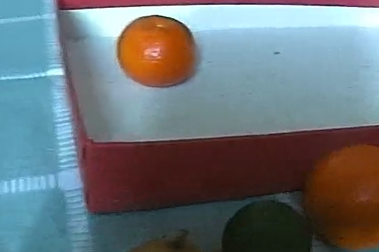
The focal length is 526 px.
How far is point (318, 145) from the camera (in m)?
0.206
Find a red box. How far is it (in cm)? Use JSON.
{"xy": [156, 177], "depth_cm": 20.2}
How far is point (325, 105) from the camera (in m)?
0.289
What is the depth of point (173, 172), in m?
0.202
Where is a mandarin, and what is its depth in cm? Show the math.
Location: (156, 50)
Endpoints: (115, 51), (196, 51)
Size in the image = 196 - 115 = 81 px
True size ≈ 4.6 cm
Depth = focal length * true size / size in the image = 526 * 4.6 / 81 = 29.9 cm
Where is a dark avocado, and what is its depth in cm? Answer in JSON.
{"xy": [265, 243], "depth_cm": 16.4}
